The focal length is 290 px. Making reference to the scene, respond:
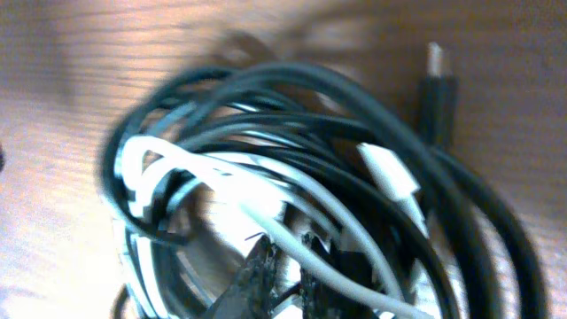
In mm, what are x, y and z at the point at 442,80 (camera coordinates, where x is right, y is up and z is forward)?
(42, 20, 75)

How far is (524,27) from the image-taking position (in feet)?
0.218

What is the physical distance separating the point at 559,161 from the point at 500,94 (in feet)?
0.073

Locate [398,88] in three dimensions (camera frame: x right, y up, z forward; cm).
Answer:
(3.3, 1.9, 8.0)

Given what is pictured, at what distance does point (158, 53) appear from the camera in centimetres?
10.5

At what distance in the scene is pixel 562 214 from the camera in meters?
0.075

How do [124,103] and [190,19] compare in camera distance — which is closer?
[190,19]

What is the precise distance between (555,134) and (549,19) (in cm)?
2.7

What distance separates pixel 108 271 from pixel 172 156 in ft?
0.377

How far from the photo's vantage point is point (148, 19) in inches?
4.01

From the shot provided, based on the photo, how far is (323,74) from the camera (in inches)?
2.95

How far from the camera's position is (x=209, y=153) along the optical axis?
0.090 meters

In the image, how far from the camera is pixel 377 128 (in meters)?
0.071

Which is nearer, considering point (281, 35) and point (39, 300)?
point (281, 35)

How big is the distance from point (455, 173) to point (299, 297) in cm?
7.2

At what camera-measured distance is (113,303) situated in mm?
167

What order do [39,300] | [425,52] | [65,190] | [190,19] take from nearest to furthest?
[425,52]
[190,19]
[65,190]
[39,300]

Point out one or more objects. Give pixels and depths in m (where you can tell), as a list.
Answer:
- white cord (145, 178)
- free black plug (439, 89): 0.075 m
